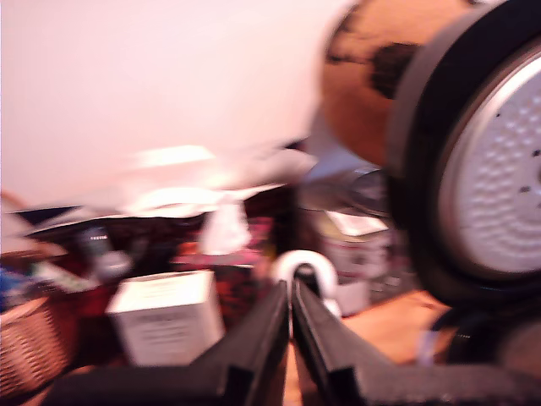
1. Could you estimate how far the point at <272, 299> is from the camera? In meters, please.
Around 0.11 m
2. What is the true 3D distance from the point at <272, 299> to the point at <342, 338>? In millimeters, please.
Around 29 mm
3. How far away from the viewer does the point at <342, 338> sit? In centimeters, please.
Around 9 cm
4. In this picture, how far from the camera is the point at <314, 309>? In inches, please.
Around 4 in
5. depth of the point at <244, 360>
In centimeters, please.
Around 8 cm
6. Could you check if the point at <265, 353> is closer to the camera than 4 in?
Yes
